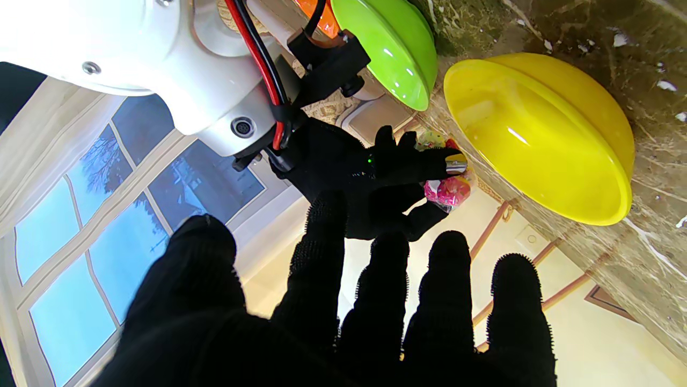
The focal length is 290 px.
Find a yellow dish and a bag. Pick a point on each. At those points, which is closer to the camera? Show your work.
Yellow dish: pixel (542, 135), depth ≈ 23.0 cm
Bag: pixel (454, 191), depth ≈ 20.0 cm
Depths: 20.0 < 23.0
Closer: bag
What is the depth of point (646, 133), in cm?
17.5
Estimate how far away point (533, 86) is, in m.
0.150
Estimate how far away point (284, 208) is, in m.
0.577
